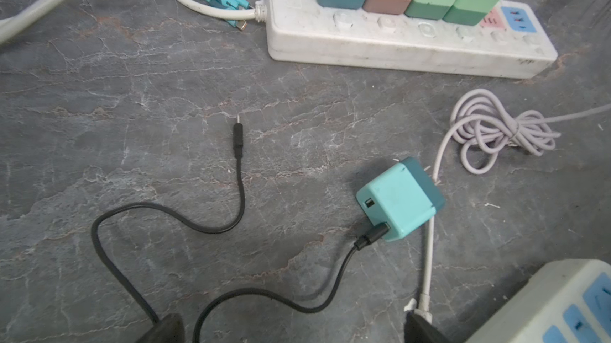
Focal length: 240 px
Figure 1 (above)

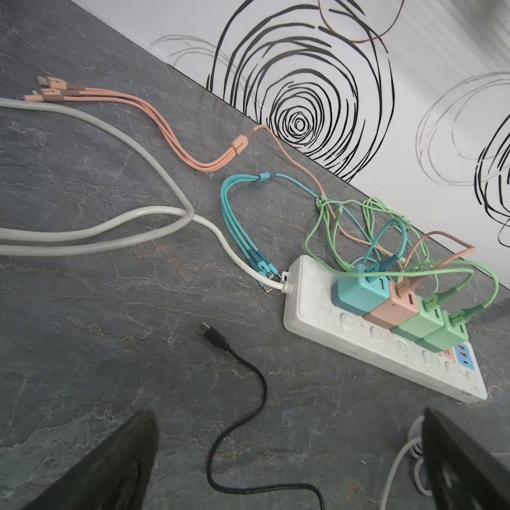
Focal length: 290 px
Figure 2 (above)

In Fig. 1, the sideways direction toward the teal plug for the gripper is right.
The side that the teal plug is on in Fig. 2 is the right.
